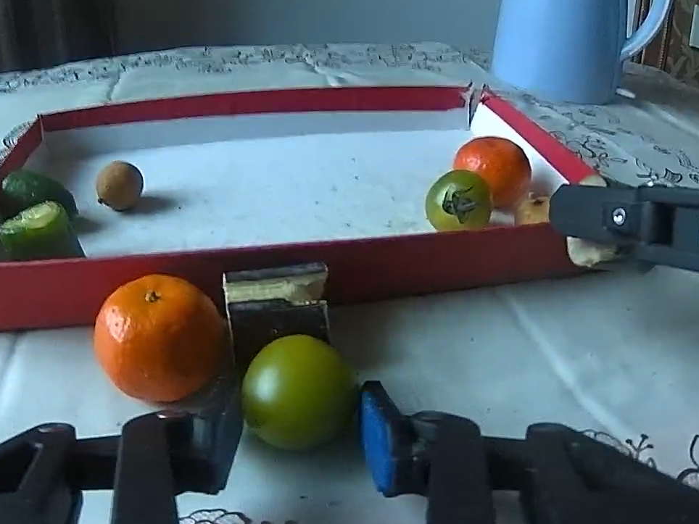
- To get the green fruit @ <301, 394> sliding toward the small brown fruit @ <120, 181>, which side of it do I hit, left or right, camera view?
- right
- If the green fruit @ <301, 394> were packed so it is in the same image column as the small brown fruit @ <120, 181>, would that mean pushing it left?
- yes
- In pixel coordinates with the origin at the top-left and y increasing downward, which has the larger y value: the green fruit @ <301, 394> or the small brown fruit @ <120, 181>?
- the green fruit
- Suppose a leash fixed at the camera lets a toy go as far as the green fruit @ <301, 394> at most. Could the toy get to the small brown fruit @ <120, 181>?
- no
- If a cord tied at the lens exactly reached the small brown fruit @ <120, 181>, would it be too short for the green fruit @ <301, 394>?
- no
